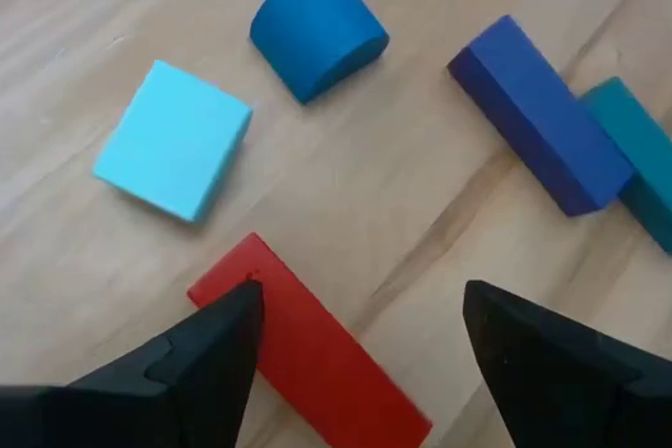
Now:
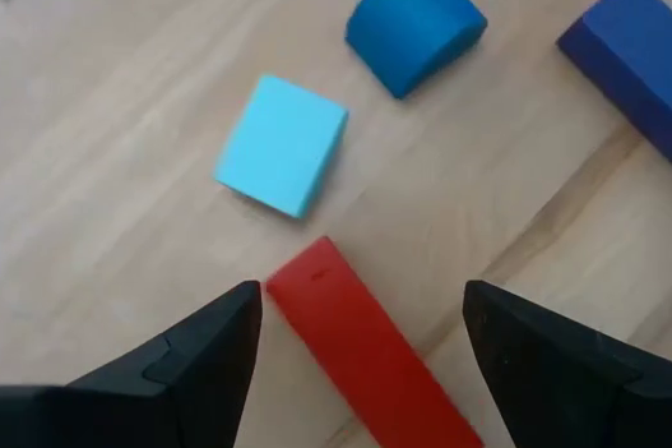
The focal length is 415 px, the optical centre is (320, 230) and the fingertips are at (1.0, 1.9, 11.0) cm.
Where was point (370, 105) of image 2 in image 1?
[273, 107]
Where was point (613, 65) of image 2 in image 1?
[496, 92]
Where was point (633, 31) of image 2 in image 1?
[511, 63]
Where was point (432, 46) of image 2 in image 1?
[337, 54]
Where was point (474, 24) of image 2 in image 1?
[377, 39]
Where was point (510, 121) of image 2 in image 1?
[407, 136]
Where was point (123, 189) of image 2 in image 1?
out of view
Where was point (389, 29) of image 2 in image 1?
[295, 31]
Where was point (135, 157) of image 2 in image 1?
out of view
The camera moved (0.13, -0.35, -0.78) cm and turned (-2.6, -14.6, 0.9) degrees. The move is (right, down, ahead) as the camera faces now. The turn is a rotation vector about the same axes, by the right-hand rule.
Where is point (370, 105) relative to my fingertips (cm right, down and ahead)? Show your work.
In image 1: (273, 107)
Lens distortion: small
With the camera's turn undone = (273, 107) rotated by (2.6, 14.6, -0.9) degrees = (377, 86)
Parallax in y = 86 - 105 = -19 px
Pixels from centre = 86 - 230 = -144 px
Depth = (focal length * move down - pixels from centre * move ahead) / parallax = (415 * (-0.35) - (-144) * (-0.78)) / (-19) = (-145.25 - 112.32) / (-19) = -257.57 / (-19) = 13.6 cm
Right of the camera = (x - centre x) * depth / focal length = (370 - 320) * 13.6 / 415 = 1.6 cm
Down from the camera = (y - centre y) * depth / focal length = (105 - 230) * 13.6 / 415 = -4.1 cm
Offset = (right, down, depth) - fingertips = (1.6, -4.1, 13.6) - (1.0, 1.9, 11.0) = (0.6, -6.0, 2.6) cm
Would closing now pinch that exact spot? no
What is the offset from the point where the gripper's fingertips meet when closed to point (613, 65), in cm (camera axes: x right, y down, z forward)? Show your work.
In image 1: (496, 92)
Lens distortion: small, but there's too little parallax to triangulate reliably
Estimated depth ≈ 12.7 cm
Right of the camera = (x - centre x) * depth / focal length = (613 - 320) * 12.7 / 415 = 9.0 cm
Down from the camera = (y - centre y) * depth / focal length = (65 - 230) * 12.7 / 415 = -5.0 cm
Offset = (right, down, depth) - fingertips = (9.0, -5.0, 12.7) - (1.0, 1.9, 11.0) = (8.0, -6.9, 1.7) cm
Would closing now pinch that exact spot? no
